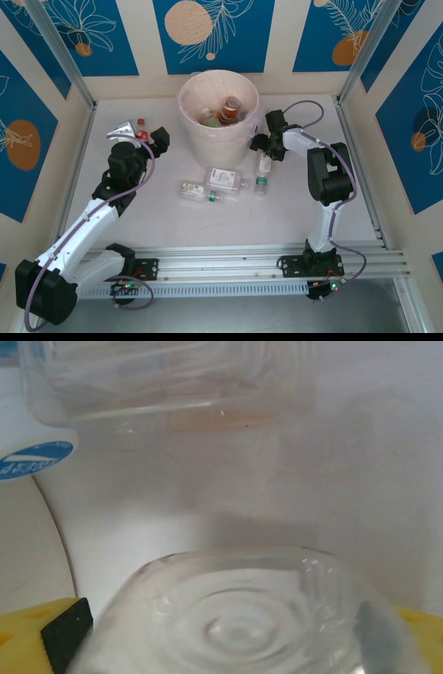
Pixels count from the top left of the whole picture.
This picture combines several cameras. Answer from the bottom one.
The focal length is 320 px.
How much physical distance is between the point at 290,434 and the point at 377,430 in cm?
2.5

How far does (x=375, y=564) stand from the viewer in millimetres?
99

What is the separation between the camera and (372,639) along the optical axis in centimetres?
8.6

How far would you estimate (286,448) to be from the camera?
0.329 ft

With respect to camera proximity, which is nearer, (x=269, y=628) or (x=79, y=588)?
(x=269, y=628)

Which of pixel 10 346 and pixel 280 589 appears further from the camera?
pixel 280 589

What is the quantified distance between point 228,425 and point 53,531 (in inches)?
3.30

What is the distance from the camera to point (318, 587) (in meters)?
0.106

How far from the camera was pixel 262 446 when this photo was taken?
0.335ft

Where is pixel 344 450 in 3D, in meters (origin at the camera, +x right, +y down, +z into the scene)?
(0.038, -0.017, 0.096)

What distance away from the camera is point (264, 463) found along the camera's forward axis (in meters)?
0.103

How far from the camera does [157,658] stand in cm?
11.4

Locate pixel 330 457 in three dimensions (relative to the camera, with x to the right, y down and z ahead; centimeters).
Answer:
(3.4, -1.5, 9.7)

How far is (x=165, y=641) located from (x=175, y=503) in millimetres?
50

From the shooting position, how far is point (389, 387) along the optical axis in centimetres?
8.9

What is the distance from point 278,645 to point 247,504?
5.1cm

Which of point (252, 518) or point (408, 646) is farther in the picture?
point (252, 518)
